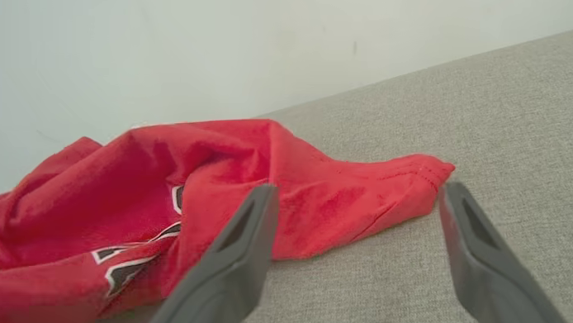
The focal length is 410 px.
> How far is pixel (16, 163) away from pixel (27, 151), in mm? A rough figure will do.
44
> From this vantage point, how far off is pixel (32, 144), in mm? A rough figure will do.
815
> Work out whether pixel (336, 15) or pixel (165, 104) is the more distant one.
pixel (165, 104)
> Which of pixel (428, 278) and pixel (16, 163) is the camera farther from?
pixel (16, 163)
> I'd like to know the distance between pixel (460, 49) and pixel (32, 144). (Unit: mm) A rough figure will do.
742
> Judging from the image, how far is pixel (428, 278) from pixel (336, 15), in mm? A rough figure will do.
452
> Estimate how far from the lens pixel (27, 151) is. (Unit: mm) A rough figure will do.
827
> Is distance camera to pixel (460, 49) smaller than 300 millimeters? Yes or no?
no
